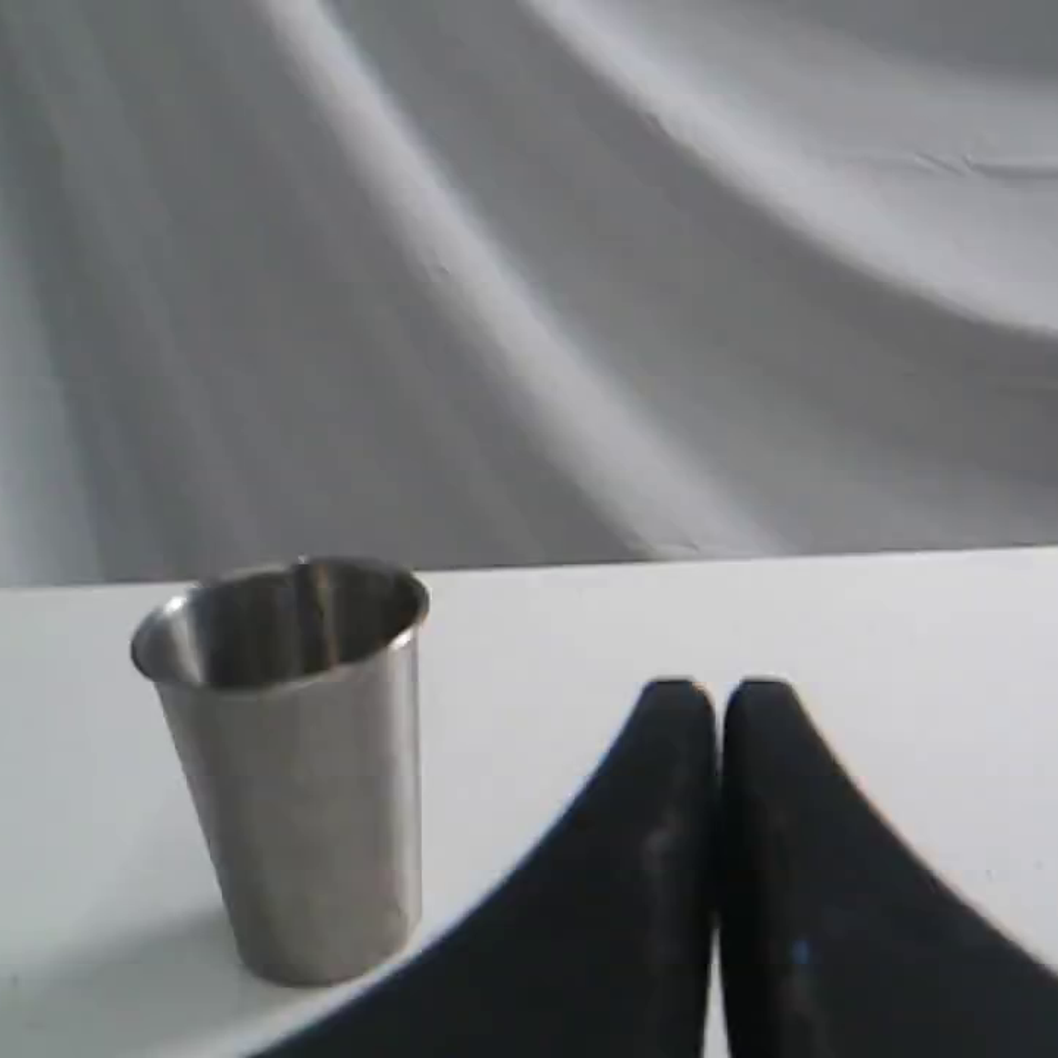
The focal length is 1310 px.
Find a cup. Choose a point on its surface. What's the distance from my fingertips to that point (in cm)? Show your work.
Where the fingertips would meet: at (728, 785), depth ≈ 12.1 cm
Cup: at (275, 651), depth ≈ 46.0 cm
Forward = object depth - fingertip depth = 46.0 - 12.1 = 33.9 cm
Right of the fingertips ≈ -15.2 cm
Down from the fingertips ≈ 2.7 cm
Straight-line distance = sqrt(forward^2 + right^2 + down^2) = sqrt(33.9^2 + (-15.2)^2 + 2.7^2) = 37.2 cm
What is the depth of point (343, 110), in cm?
116.7
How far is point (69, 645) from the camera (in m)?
0.65
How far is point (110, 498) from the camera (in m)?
1.35
